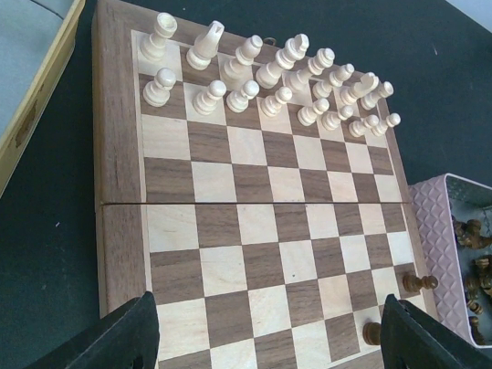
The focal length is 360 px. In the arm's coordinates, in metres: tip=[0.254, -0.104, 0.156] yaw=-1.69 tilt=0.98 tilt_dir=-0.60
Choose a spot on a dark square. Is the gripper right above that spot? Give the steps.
Dark square: pixel (227, 310)
Going straight down, the gripper lands at: (141, 326)
Offset right in the image: about 0.052 m
Offset up in the image: about 0.011 m
Image right, in the arm's axes = (cos(yaw), sin(yaw)) = (cos(-1.69), sin(-1.69)) = (-0.119, -0.993)
Image up, in the arm's axes = (-sin(yaw), cos(yaw)) = (0.993, -0.119)
Move = offset right * image right + offset up * image up = 0.052 * (-0.119, -0.993) + 0.011 * (0.993, -0.119) = (0.005, -0.053) m
Goal = tip + move = (0.254, -0.104) + (0.005, -0.053) = (0.259, -0.157) m
Distance to move = sqrt(0.005^2 + (-0.053)^2) = 0.053 m
Lined up (within 0.02 m)? 0.053 >= 0.02, so no
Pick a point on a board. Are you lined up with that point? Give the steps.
Board: pixel (266, 228)
Going straight down, the gripper lands at: (141, 326)
Offset right in the image: about 0.077 m
Offset up in the image: about 0.068 m
Image right, in the arm's axes = (cos(yaw), sin(yaw)) = (cos(-1.69), sin(-1.69)) = (-0.119, -0.993)
Image up, in the arm's axes = (-sin(yaw), cos(yaw)) = (0.993, -0.119)
Move = offset right * image right + offset up * image up = 0.077 * (-0.119, -0.993) + 0.068 * (0.993, -0.119) = (0.058, -0.085) m
Goal = tip + move = (0.254, -0.104) + (0.058, -0.085) = (0.312, -0.189) m
Distance to move = sqrt(0.058^2 + (-0.085)^2) = 0.103 m
Lined up (within 0.02 m)? 0.103 >= 0.02, so no
